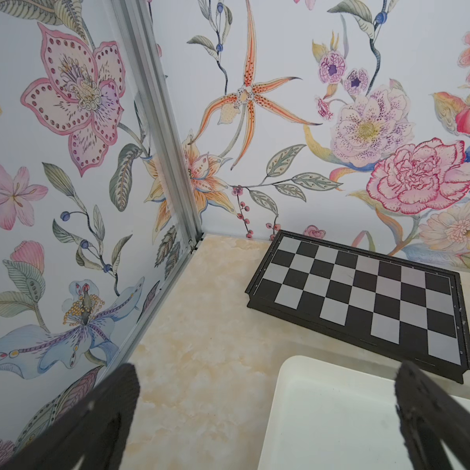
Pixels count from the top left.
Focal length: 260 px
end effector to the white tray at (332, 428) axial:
11.6 cm
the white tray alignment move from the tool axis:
7.6 cm right, 24.9 cm down
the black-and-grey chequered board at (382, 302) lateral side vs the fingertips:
right
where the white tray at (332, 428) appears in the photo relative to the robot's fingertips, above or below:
below
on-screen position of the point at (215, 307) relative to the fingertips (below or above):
above
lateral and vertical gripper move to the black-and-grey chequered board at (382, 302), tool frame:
17.2 cm right, 18.2 cm down
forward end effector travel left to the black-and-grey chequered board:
24.4 cm
